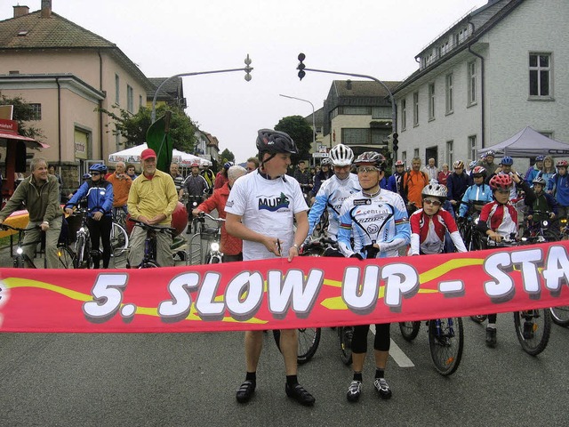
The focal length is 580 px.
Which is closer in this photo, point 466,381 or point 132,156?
point 466,381

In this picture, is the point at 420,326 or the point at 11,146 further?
the point at 11,146

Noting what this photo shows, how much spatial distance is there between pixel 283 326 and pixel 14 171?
54.9 ft

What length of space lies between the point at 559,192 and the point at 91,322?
11082 millimetres

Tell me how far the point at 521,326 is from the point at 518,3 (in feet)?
82.1

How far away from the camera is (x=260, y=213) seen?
4.57 meters

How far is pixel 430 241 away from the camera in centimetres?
589

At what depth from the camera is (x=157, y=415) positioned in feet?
13.9

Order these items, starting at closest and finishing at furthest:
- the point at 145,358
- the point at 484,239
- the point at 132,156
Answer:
the point at 145,358 < the point at 484,239 < the point at 132,156

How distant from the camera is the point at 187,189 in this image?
58.5ft

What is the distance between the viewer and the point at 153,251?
7.85 metres

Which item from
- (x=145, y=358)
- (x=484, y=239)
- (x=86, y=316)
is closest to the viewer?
(x=86, y=316)

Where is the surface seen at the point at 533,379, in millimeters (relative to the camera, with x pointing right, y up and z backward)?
(2107, -1401, -4906)

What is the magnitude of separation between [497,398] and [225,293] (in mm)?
2241

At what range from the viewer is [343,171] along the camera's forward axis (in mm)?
6926

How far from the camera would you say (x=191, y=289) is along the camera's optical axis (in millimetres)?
4332

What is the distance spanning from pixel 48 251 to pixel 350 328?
4.85 m

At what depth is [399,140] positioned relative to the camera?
1704 inches

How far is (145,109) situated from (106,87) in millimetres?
4416

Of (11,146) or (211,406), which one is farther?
(11,146)

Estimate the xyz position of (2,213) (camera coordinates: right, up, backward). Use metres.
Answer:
(-3.67, -0.01, -7.54)

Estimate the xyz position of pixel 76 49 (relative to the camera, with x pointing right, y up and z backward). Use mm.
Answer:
(-13833, 10930, -38688)

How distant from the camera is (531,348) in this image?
562 cm
